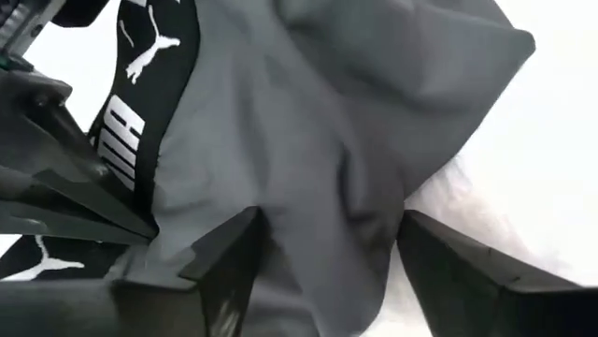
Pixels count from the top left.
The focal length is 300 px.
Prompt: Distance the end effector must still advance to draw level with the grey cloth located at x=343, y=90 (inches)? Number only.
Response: 0.3

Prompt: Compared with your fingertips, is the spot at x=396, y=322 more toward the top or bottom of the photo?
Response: bottom

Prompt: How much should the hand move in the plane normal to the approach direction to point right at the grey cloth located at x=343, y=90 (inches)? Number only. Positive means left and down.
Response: [-0.2, -1.8]

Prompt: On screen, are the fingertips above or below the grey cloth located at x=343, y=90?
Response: below

